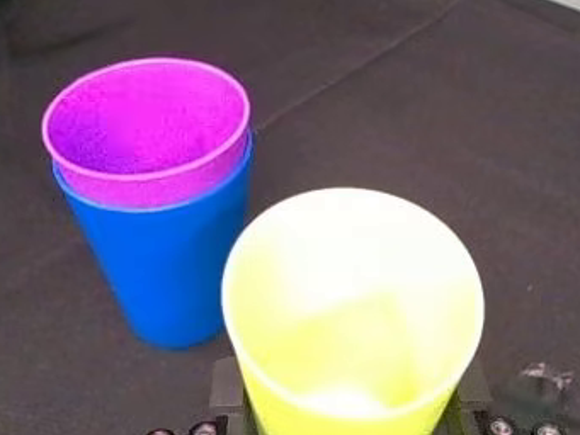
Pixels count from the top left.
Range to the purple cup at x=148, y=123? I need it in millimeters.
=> 241 millimeters
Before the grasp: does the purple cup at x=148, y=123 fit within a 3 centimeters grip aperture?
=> no
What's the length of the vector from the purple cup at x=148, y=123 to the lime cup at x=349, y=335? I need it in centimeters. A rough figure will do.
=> 11 centimeters
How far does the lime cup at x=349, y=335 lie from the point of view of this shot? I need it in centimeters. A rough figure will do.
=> 19 centimeters
